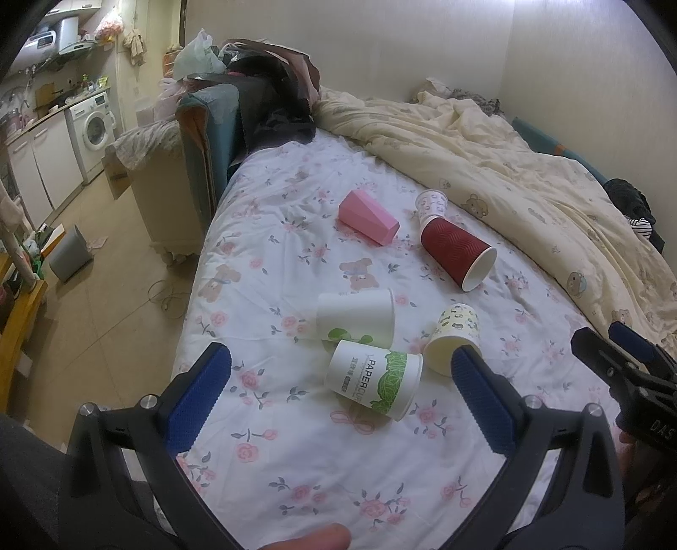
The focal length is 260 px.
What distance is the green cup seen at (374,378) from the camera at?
~8.6in

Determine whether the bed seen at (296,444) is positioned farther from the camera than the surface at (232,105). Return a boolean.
false

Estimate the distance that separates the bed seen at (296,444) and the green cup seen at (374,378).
~3.9in

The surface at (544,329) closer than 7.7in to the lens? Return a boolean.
false

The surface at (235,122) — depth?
~19.0in

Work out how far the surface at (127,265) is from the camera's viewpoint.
~35.8in

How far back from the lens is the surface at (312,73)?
~37.9in

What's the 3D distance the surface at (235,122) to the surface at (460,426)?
~26.7in

